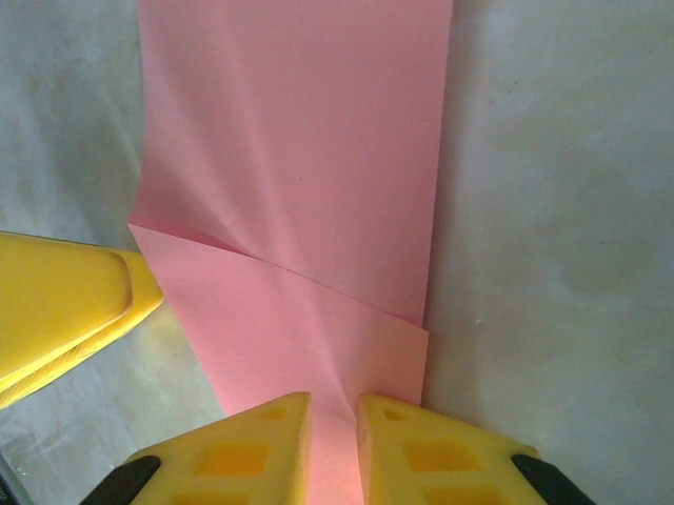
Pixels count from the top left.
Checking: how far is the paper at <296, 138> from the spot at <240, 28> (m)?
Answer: 0.032m
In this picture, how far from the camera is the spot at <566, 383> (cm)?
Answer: 6.8cm
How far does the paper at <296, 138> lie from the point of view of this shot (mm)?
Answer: 94mm
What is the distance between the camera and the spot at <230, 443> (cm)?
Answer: 7.0cm
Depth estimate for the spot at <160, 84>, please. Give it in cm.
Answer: 12.3cm
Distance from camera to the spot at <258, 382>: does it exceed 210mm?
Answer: Nope
